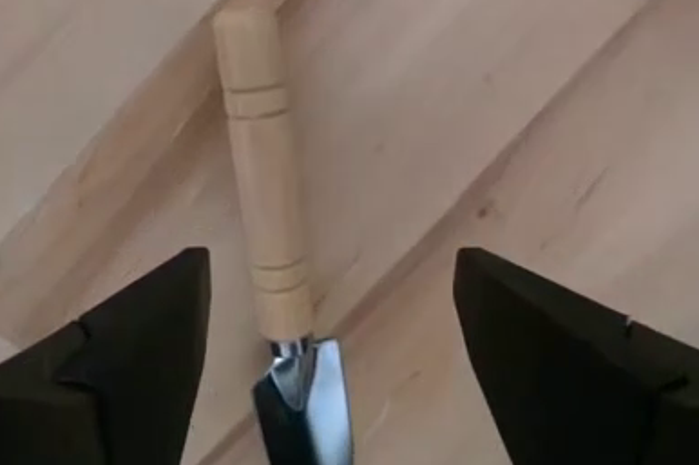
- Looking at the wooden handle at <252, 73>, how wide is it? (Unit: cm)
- My estimate is 1.6 cm.
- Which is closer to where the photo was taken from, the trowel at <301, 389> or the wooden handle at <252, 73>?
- The wooden handle is closer to the camera.
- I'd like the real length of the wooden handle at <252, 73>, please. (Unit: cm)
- It's 9.4 cm long.
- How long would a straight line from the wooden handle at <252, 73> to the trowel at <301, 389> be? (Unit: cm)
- 9.7 cm
